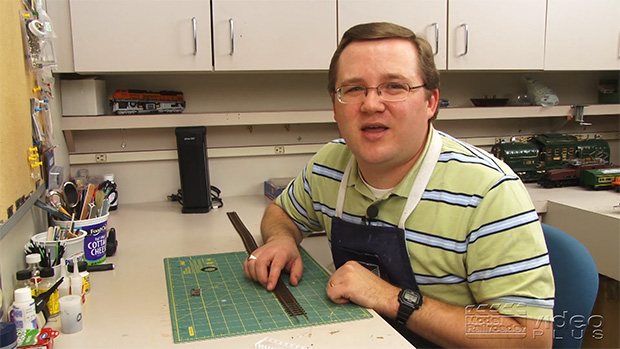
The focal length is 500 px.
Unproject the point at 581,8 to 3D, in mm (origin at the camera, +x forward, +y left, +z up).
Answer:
(2469, -1345, 822)

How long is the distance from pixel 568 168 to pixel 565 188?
0.39 ft

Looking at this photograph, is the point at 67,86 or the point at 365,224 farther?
the point at 67,86

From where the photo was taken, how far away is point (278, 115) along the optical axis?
2.34 meters

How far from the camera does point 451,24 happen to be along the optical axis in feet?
7.52

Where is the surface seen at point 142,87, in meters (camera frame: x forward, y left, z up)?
(2.34, 0.79, 0.41)

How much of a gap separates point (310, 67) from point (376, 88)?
100cm

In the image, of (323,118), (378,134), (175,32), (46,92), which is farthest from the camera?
(323,118)

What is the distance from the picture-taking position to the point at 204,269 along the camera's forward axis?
1384 millimetres

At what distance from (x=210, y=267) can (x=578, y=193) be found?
181 cm

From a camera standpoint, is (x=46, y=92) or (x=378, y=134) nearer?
(x=378, y=134)

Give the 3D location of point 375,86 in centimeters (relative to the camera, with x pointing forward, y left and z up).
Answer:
(121, -16, 21)

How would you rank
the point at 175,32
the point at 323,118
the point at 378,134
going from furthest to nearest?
the point at 323,118
the point at 175,32
the point at 378,134

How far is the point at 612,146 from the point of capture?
3.06m

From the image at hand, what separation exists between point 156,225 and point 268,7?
101 centimetres

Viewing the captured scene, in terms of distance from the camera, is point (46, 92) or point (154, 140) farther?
point (154, 140)

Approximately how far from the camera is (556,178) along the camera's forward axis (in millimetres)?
2436

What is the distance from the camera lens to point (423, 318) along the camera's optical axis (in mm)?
1107

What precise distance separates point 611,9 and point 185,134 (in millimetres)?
2192

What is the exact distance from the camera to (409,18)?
88.2 inches

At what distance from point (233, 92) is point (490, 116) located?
1.33m

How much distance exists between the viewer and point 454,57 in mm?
2312

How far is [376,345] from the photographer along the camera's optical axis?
95 centimetres
